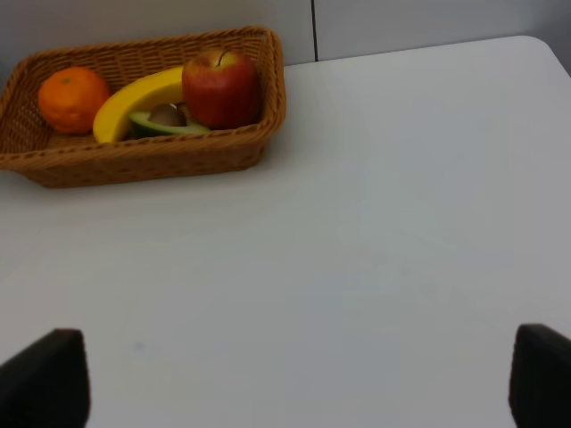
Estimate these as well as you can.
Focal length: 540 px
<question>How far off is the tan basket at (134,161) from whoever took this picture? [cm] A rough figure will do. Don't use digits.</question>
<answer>fifty-one centimetres</answer>
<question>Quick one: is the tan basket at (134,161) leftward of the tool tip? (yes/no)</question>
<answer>yes</answer>
